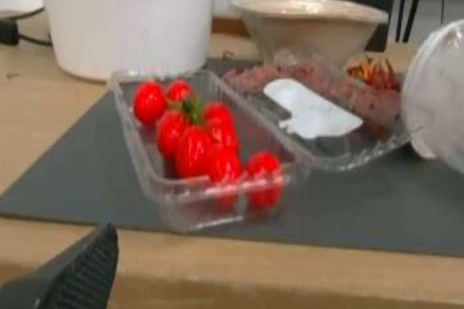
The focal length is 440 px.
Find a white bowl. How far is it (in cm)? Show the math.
Location: (120, 14)
Endpoints: (49, 20), (211, 20)
Apparent size = 211 - 49 = 162 px
Actual size ≈ 17.5 cm
Distance from the camera = focal length · actual size / apparent size = 440 · 17.5 / 162 = 47.5 cm
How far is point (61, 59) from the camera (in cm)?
48.1
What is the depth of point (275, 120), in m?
0.354
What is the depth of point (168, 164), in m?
0.292
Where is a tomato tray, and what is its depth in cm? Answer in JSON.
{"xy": [191, 204], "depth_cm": 23.4}
